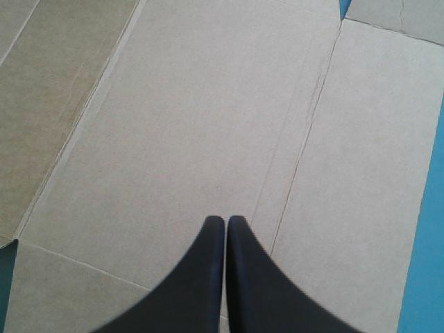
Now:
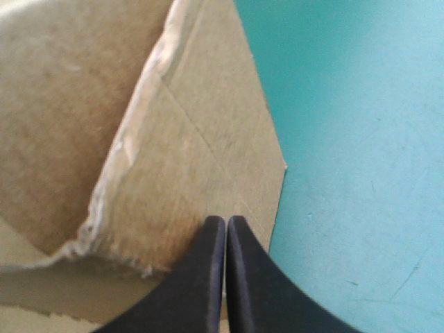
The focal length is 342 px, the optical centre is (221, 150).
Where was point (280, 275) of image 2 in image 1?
on the gripper
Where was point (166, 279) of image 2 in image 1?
on the gripper
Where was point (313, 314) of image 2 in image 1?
on the gripper
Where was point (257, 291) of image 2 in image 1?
on the gripper
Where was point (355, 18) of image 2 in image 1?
out of view
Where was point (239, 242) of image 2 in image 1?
on the gripper
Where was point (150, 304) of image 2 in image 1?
on the gripper
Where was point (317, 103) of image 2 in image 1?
out of view
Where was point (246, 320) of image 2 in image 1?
on the gripper
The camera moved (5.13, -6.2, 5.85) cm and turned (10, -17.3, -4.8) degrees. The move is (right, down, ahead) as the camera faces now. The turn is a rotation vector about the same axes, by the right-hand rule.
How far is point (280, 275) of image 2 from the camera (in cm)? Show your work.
In image 1: it moves with the camera, so can't triangulate
Depth ≈ 8.3 cm
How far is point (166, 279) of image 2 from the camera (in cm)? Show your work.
In image 1: it moves with the camera, so can't triangulate
Depth ≈ 8.0 cm
